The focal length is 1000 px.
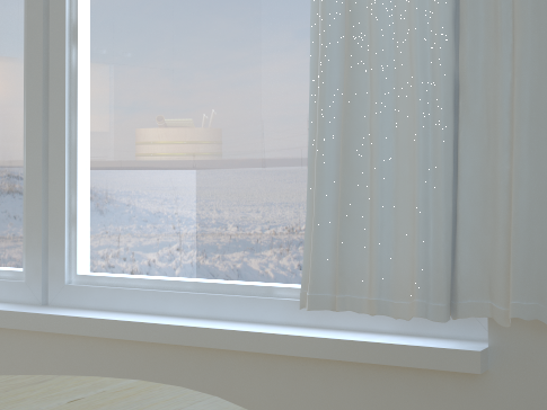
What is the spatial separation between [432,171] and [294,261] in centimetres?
57

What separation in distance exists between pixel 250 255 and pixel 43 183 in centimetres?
72

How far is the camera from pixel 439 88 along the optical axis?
6.89 ft

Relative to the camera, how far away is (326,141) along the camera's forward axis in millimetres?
2285

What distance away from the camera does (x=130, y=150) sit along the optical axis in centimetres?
283

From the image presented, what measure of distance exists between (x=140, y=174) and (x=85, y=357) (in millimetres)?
517

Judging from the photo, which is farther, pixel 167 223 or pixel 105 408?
pixel 167 223

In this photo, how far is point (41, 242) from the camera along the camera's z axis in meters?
2.97

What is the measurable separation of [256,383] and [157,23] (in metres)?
1.01

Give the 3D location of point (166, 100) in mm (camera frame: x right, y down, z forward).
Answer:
(-292, -286, 2755)

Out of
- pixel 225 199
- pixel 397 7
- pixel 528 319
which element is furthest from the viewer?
pixel 225 199

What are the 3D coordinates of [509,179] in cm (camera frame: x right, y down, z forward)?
(49, -5, 206)

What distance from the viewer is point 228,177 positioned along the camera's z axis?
2656 millimetres

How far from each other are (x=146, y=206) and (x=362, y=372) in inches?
31.8

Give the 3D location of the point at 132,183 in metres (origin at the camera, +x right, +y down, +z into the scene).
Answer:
(-0.39, -0.06, 2.83)

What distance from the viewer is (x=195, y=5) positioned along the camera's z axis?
8.82 feet

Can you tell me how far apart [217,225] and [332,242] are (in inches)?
18.9

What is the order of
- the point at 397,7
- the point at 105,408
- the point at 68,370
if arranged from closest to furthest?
the point at 105,408 < the point at 397,7 < the point at 68,370

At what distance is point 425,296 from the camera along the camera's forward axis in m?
2.11

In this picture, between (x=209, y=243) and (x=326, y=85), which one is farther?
(x=209, y=243)

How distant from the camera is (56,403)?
3.44ft

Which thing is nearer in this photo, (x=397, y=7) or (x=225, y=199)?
(x=397, y=7)

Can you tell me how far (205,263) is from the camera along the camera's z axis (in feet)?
8.88
